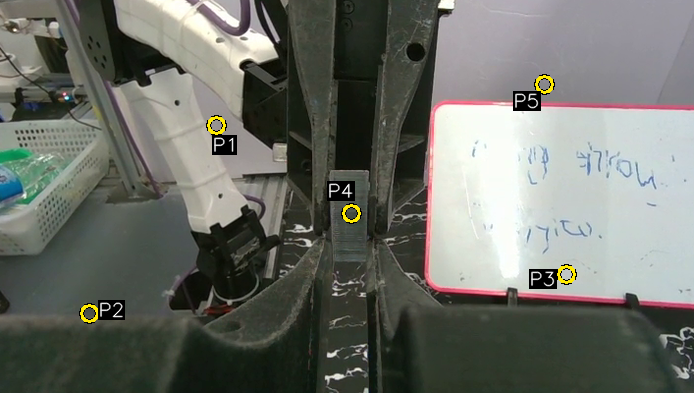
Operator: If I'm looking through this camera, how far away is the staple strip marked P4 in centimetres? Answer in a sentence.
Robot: Along the camera's viewing axis, the staple strip marked P4 is 13.9 cm out.
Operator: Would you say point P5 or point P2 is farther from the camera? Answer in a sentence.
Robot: Between point P5 and point P2, the greater distance from the camera belongs to point P5.
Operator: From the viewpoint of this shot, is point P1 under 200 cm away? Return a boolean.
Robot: true
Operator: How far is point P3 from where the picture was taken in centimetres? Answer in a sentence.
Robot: Seen from the camera, point P3 lies at a depth of 56.6 cm.
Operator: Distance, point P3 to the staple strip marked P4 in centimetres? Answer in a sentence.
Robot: The 3D distance between point P3 and the staple strip marked P4 comes to 53.2 cm.
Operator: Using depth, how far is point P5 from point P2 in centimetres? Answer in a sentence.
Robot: Going straight from point P5 to point P2 covers 84.5 cm.
